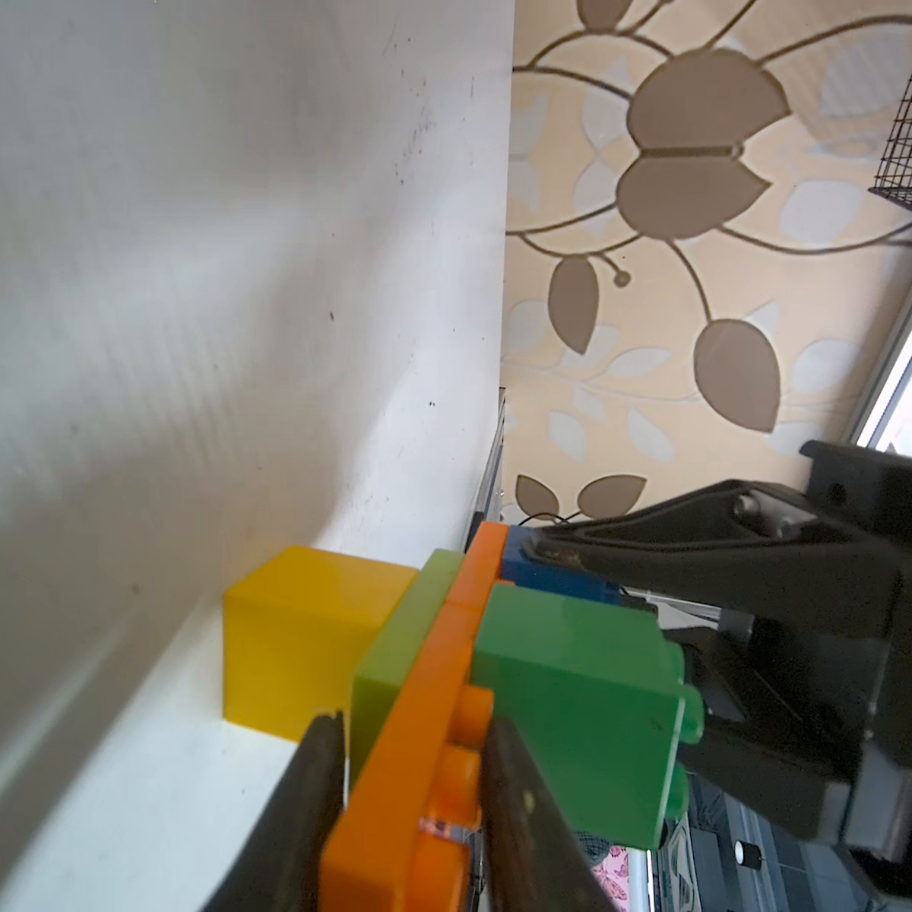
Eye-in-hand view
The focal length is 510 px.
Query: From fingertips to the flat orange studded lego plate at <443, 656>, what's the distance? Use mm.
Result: 17 mm
